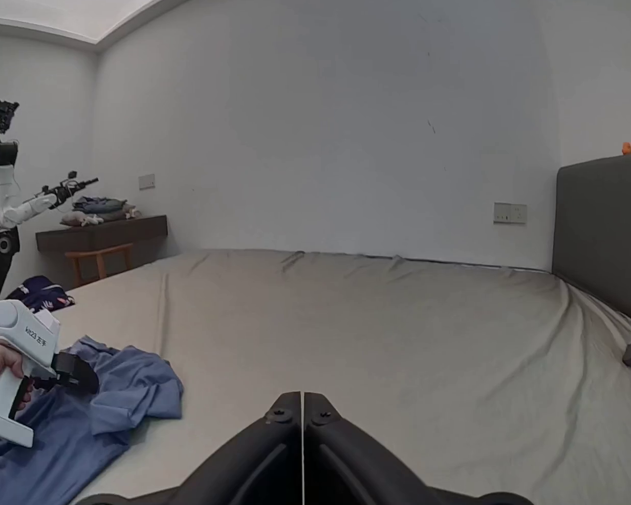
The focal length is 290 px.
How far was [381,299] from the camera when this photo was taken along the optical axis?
82.5cm

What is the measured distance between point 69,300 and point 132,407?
0.740m

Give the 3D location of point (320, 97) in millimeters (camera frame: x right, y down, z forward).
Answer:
(32, -793, 1361)

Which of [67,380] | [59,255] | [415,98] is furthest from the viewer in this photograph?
[59,255]

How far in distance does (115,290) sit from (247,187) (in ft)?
2.952

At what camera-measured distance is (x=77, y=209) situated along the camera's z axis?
57.45 inches

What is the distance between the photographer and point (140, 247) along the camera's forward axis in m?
1.897

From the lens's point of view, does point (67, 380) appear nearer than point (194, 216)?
Yes

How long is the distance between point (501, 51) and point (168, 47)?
2.054m

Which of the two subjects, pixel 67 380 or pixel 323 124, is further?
pixel 323 124

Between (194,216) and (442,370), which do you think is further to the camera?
(194,216)

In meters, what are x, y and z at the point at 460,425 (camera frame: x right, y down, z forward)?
(0.199, 0.228, 0.315)

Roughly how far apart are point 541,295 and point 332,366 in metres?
0.795

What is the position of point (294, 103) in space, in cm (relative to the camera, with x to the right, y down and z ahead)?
(-10.5, -78.5, 140.3)

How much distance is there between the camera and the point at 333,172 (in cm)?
141.5

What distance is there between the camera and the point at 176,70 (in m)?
1.560

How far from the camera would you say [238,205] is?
159.8 centimetres

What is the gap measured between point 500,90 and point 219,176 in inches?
61.98

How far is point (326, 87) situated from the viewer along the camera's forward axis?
134.1cm

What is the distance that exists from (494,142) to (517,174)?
0.612 feet

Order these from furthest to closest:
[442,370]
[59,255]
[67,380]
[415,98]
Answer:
1. [59,255]
2. [415,98]
3. [442,370]
4. [67,380]

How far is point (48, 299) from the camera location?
677 mm

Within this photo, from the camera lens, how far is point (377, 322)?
67.0 cm
